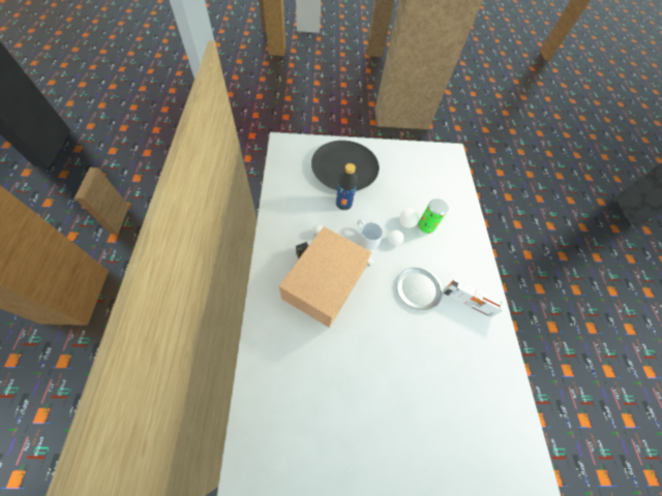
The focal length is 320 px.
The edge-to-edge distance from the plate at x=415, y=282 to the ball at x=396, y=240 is 8.3 centimetres.
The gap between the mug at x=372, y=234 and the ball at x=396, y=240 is 2.4 centimetres.
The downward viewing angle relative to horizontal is 60 deg.
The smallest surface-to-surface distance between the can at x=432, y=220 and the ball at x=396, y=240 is 8.5 centimetres.
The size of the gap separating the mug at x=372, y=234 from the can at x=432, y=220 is 15.4 centimetres.
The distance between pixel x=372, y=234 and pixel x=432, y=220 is 20.1 centimetres.
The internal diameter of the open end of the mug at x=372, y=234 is 6.9 centimetres.
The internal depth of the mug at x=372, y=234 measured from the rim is 5.6 centimetres.
